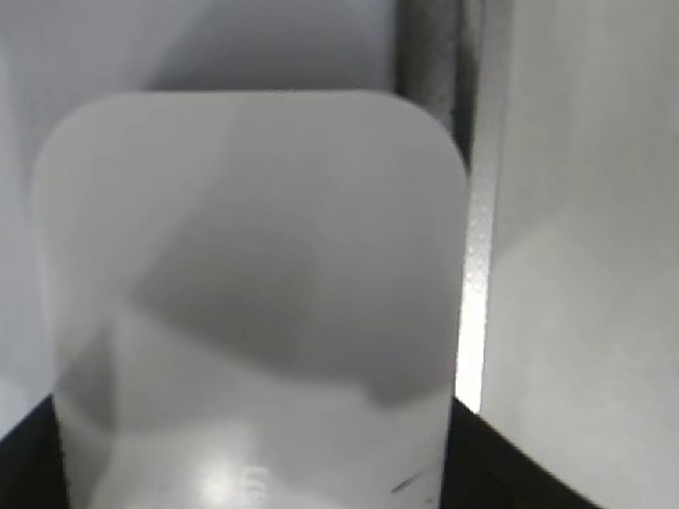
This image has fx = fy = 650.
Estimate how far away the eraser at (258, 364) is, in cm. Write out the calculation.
True size: about 5.7 cm
Edges: (61, 364), (453, 364)
Apparent size = 453 - 61 = 392 px
Distance from the camera = focal length * true size / apparent size = 650 * 5.7 / 392 = 9.5 cm
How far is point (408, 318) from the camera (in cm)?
9.3
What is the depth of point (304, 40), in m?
0.108
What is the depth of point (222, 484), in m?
0.101
